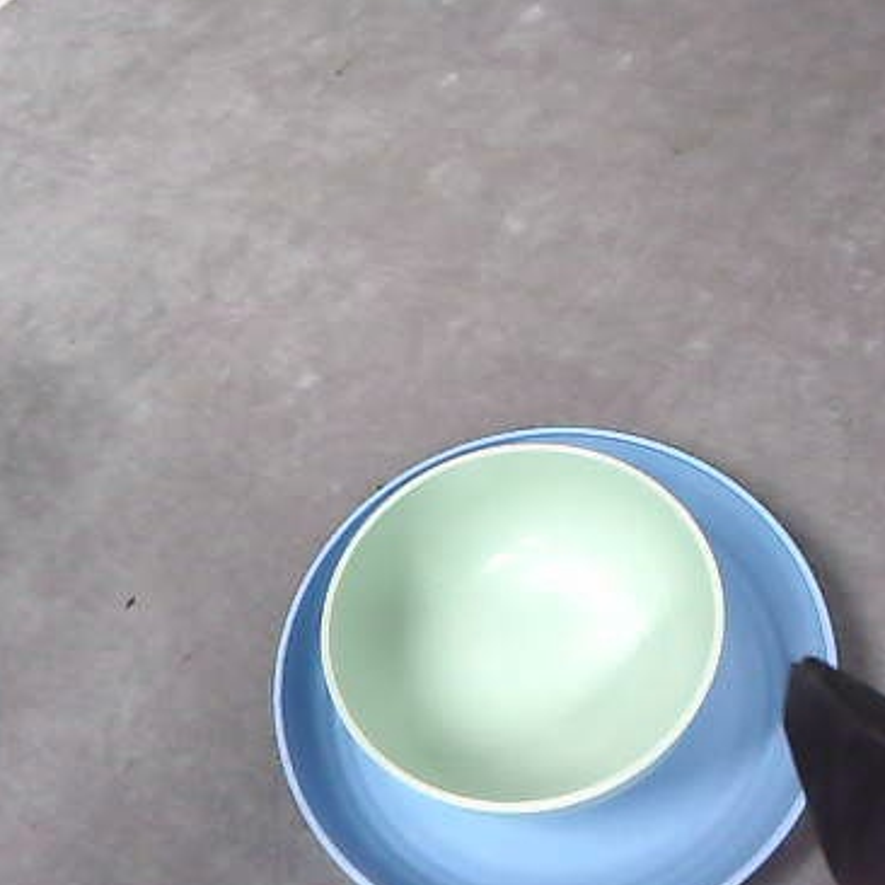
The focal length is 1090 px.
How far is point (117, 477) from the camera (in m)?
0.529
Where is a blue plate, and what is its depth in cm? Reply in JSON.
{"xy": [615, 871], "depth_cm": 36.2}
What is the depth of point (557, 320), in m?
0.517
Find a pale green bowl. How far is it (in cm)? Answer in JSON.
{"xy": [523, 612], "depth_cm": 42.5}
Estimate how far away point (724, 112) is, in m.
0.572
